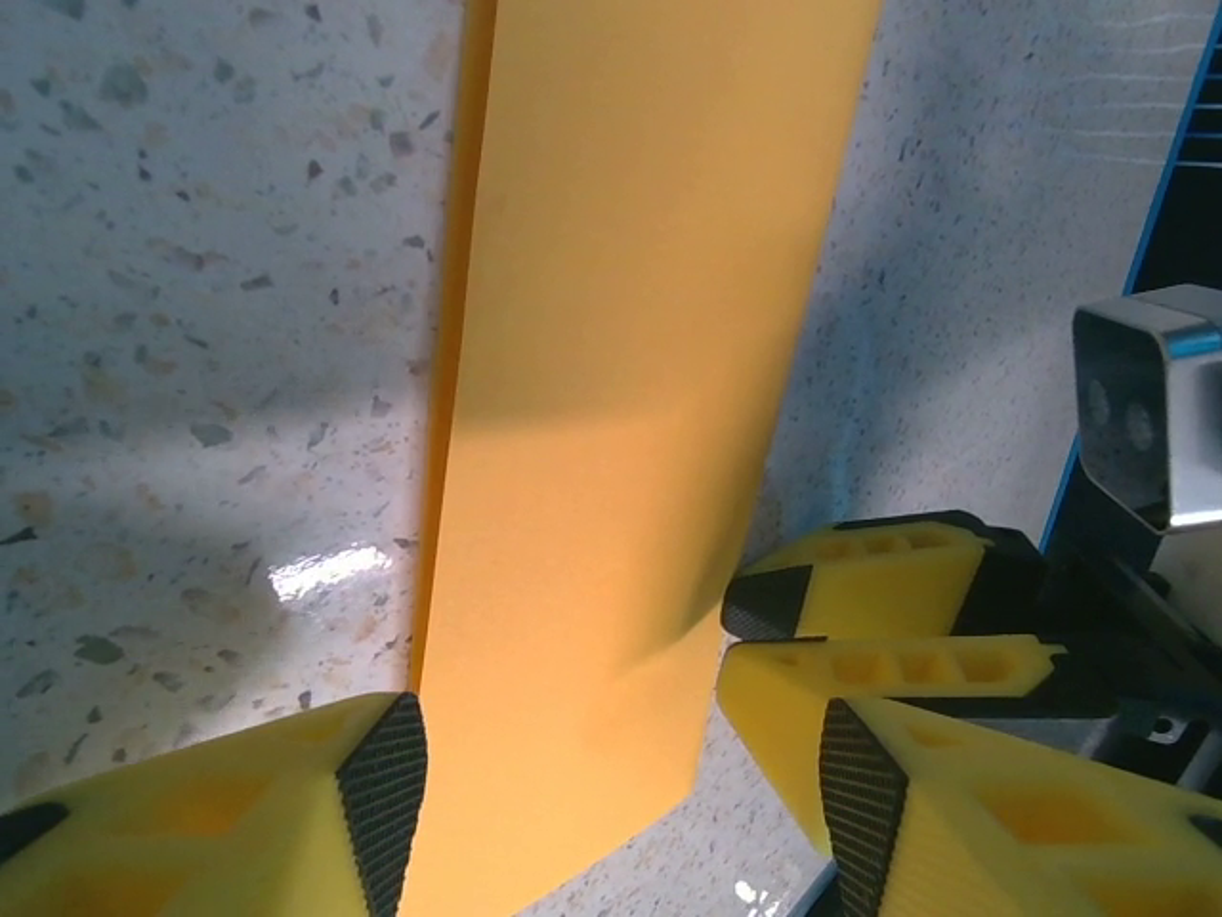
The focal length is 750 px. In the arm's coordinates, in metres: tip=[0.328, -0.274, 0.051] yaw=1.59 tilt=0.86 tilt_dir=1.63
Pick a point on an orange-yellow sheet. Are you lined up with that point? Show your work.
Orange-yellow sheet: pixel (646, 144)
Where the gripper would land, going straight down: (434, 606)
Offset right in the picture ≈ 0.048 m
Offset up in the picture ≈ 0.065 m
Picture right, in the arm's axes = (cos(yaw), sin(yaw)) = (cos(1.59), sin(1.59)) = (-0.019, 1.000)
Picture up, in the arm's axes = (-sin(yaw), cos(yaw)) = (-1.000, -0.019)
Move = offset right * picture right + offset up * picture up = 0.048 * (-0.019, 1.000) + 0.065 * (-1.000, -0.019) = (-0.066, 0.047) m
Goal = tip + move = (0.328, -0.274) + (-0.066, 0.047) = (0.262, -0.227) m
Distance to move = sqrt((-0.066)^2 + 0.047^2) = 0.081 m
Lined up (within 0.02 m)? 0.081 >= 0.02, so no
